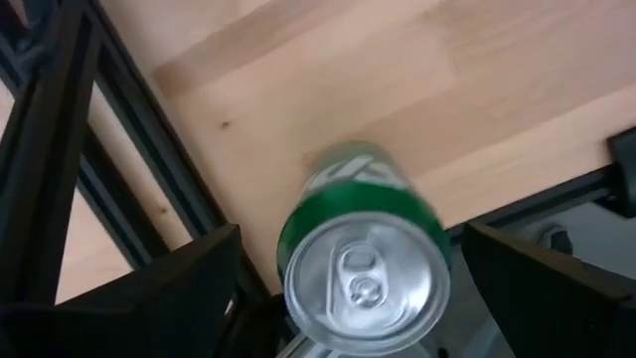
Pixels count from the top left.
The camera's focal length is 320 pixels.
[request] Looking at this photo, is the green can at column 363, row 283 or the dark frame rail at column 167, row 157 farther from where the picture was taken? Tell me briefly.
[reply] Probably the dark frame rail.
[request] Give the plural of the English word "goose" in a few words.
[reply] The plural is "geese".
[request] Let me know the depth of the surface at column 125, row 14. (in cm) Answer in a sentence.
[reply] It's roughly 21.1 centimetres from the lens.
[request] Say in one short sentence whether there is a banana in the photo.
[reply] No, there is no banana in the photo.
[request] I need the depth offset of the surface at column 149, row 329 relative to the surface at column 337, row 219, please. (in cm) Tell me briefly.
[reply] Close to -4.9 centimetres.
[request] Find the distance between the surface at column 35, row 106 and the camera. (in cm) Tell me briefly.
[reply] Close to 13.2 centimetres.
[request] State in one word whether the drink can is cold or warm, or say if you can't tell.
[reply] Unknown
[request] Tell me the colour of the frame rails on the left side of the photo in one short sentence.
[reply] The frame rails on the left are black.
